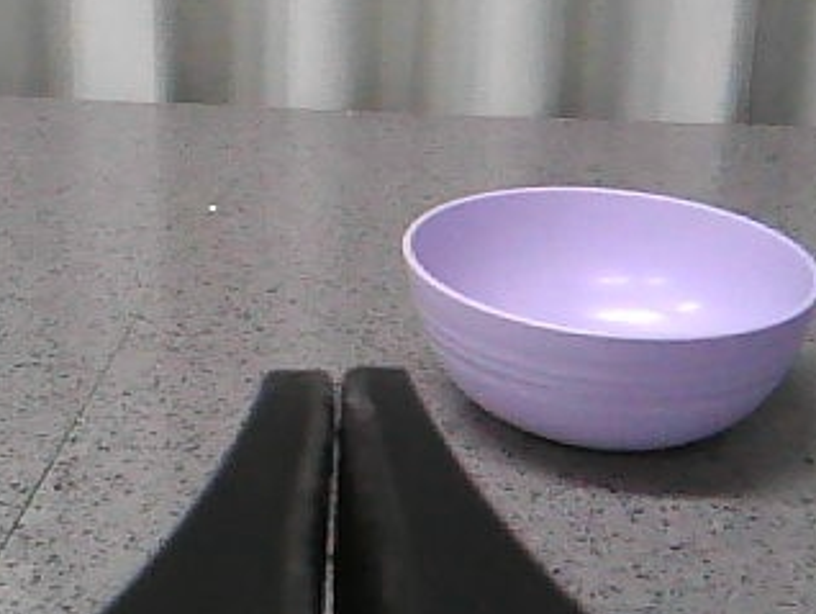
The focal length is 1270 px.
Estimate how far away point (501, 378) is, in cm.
38.5
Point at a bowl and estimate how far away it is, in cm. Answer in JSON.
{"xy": [537, 299], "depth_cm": 47.2}
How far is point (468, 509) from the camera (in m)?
0.091
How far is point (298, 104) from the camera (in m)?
0.842
